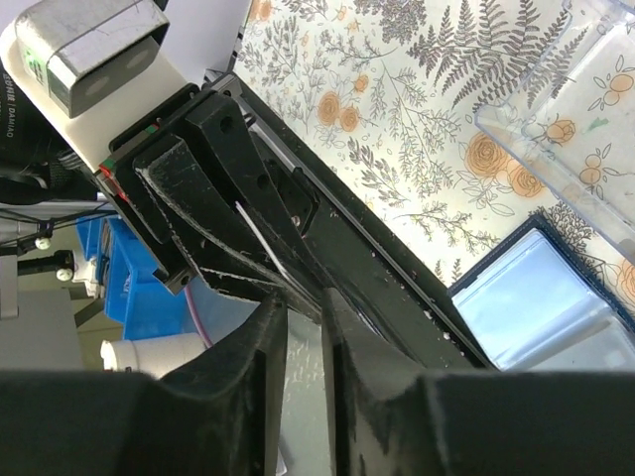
The fingertips would draw level with the card holder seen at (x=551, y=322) after a forward move of seven centimetres.
For the fingers to line up with the card holder, the hand should shift eighteen centimetres right.
